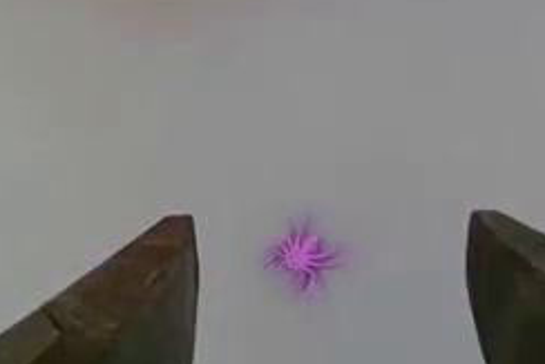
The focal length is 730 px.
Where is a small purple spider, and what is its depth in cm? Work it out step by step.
Position in the image: (304, 255)
Endpoints: (282, 238), (323, 275)
Span in the image = √((323 - 282)² + (275 - 238)²) = 55 px
Actual span ≈ 2.1 cm
Depth = focal length · actual span / span in the image = 730 · 2.1 / 55 = 27.9 cm
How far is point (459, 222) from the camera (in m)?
0.26
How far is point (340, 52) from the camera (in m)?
0.29
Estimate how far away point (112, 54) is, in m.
0.31
